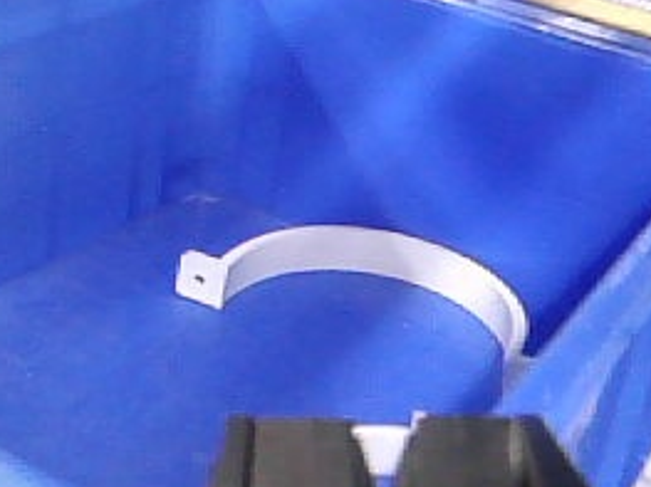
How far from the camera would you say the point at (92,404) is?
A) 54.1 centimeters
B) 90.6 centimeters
A)
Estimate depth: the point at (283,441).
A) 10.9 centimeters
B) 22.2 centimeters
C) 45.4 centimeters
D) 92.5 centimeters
A)
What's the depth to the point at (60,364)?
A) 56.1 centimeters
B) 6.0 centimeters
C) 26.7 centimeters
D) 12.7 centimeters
A)
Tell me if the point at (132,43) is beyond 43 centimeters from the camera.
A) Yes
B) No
A)
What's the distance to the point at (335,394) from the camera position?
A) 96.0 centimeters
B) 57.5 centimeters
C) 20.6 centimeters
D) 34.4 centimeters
B)
